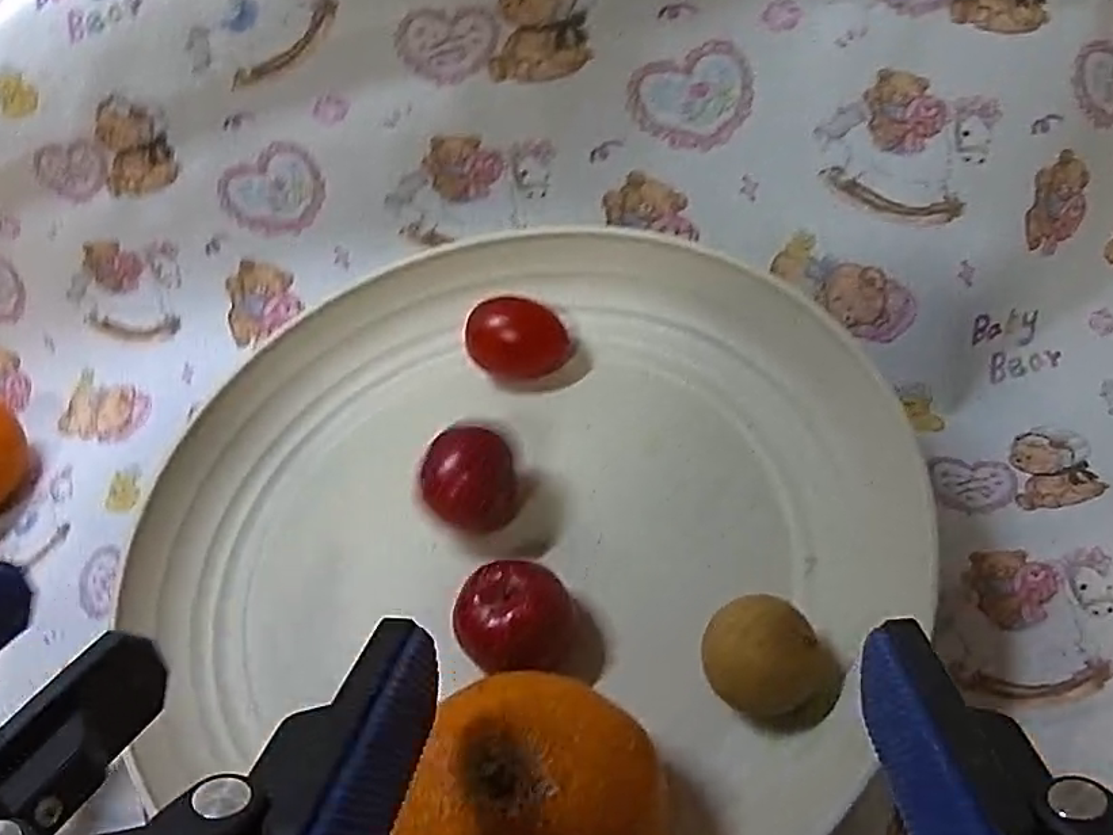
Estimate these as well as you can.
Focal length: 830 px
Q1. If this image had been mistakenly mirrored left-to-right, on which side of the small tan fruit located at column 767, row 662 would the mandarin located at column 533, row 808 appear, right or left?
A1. Right

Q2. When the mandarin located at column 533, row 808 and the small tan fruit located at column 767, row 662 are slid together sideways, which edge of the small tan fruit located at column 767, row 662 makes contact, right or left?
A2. Left

